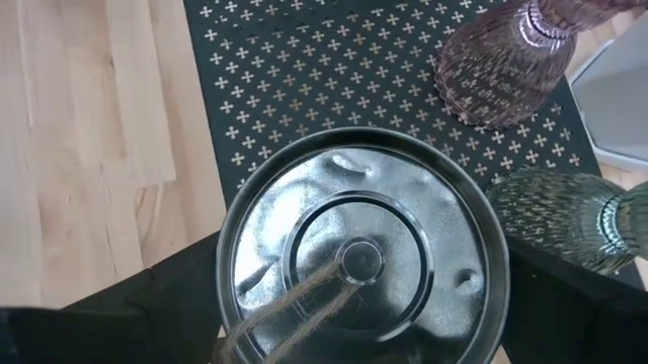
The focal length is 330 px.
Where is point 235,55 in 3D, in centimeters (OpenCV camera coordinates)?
(-5.2, -7.9, 20.0)

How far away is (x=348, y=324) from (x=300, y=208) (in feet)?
0.110

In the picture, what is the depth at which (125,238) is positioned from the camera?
1.048 feet

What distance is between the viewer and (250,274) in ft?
0.295

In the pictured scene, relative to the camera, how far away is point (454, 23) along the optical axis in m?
0.205

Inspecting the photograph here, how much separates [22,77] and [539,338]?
0.475 meters

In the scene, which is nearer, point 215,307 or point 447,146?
point 215,307

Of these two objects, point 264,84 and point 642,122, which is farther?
point 642,122

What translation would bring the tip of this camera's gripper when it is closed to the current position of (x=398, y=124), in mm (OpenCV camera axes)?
(36, -54, 87)

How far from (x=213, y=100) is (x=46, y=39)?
0.965 feet

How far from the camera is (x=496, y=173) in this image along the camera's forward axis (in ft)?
0.631

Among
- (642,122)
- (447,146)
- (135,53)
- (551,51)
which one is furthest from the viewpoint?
(135,53)

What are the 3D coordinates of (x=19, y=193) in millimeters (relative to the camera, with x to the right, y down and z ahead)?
(-301, 10, 325)

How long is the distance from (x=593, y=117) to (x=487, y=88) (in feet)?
0.688

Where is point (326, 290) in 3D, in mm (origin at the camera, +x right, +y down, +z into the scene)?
(1, 29, 88)

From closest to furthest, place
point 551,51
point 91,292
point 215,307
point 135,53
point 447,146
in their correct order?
1. point 215,307
2. point 551,51
3. point 447,146
4. point 91,292
5. point 135,53

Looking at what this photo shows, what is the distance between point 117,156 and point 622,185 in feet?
1.678

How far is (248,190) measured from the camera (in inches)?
3.64

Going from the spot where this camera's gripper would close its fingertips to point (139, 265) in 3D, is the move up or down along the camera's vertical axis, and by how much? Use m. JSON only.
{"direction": "down", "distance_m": 0.060}

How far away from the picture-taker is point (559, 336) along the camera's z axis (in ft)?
0.227

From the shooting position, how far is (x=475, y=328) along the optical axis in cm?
8.5

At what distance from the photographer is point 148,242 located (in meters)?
0.319

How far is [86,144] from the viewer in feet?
1.090

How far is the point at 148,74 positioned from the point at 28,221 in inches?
7.40

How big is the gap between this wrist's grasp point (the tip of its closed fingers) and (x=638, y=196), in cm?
9.9

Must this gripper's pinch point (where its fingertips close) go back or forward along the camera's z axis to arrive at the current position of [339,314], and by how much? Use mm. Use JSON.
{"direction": "back", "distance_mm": 22}

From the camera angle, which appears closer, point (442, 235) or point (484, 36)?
point (442, 235)
